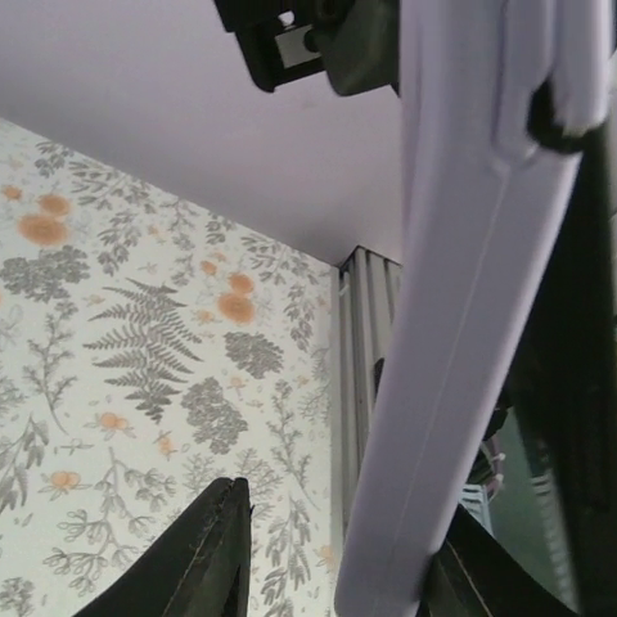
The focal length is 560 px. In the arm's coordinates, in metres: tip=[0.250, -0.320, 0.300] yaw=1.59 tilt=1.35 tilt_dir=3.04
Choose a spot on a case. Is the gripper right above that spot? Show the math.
Case: at (471, 296)
Going straight down, the gripper lands: below the picture
Gap right in the picture: about -0.012 m
Gap up in the picture: about -0.010 m (measured parallel to the ground, though from here the point appears above the landing spot)
Picture right, in the arm's axes = (cos(yaw), sin(yaw)) = (cos(1.59), sin(1.59)) = (-0.019, 1.000)
Picture up, in the arm's axes = (-sin(yaw), cos(yaw)) = (-1.000, -0.019)
Move = gap right * picture right + gap up * picture up = -0.012 * (-0.019, 1.000) + (-0.010) * (-1.000, -0.019) = (0.010, -0.012) m
Target = tip + move = (0.250, -0.320) + (0.010, -0.012) = (0.260, -0.332) m
Length of the move = sqrt(0.010^2 + (-0.012)^2) = 0.016 m
Lined up (within 0.02 m)? 0.016 < 0.02, so yes
